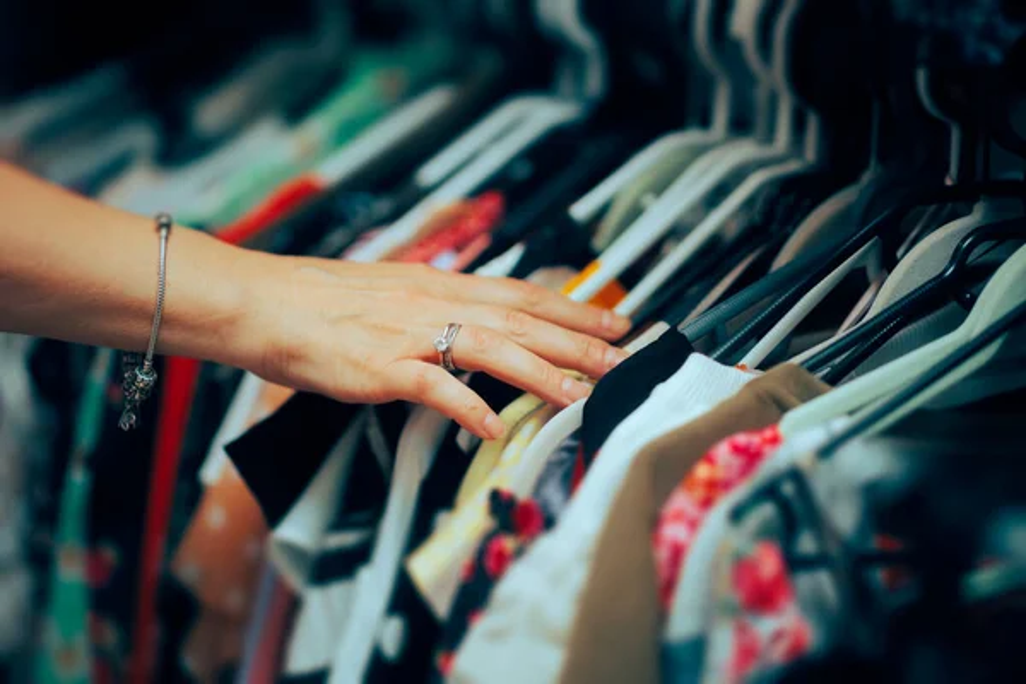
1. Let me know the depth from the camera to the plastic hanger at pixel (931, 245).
59.2 cm
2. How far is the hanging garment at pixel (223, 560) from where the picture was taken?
70.5 cm
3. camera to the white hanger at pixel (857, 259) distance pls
61.3 cm
